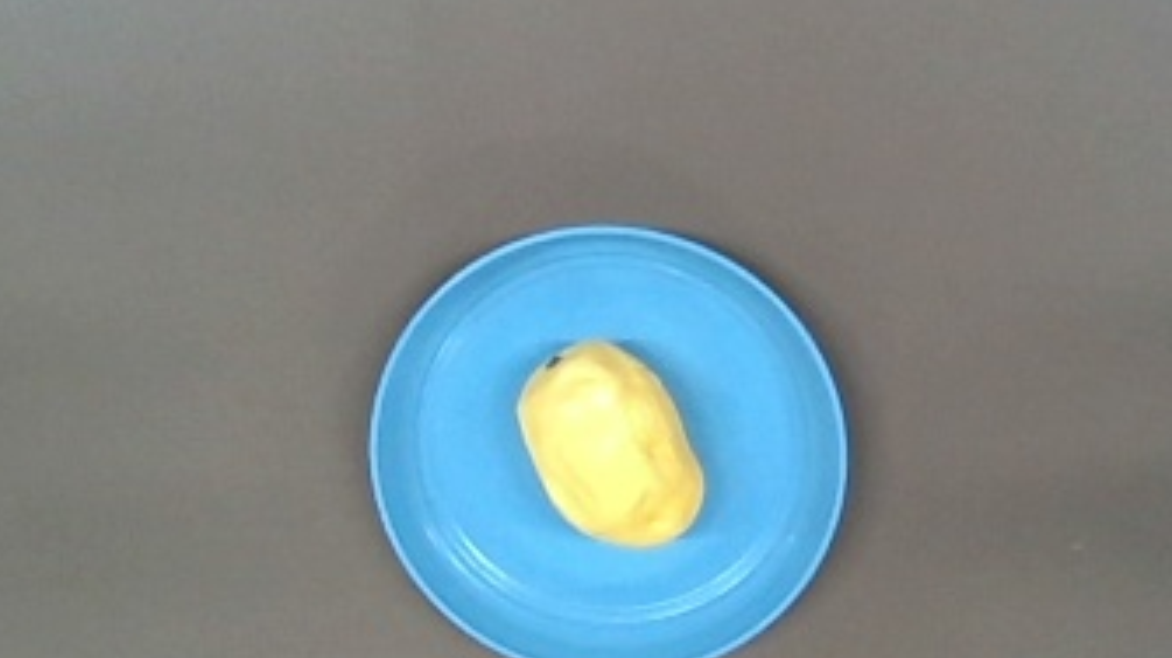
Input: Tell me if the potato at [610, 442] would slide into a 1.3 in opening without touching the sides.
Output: nope
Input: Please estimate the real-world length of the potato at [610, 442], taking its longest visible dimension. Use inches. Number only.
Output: 3.5
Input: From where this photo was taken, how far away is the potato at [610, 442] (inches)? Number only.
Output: 20.8
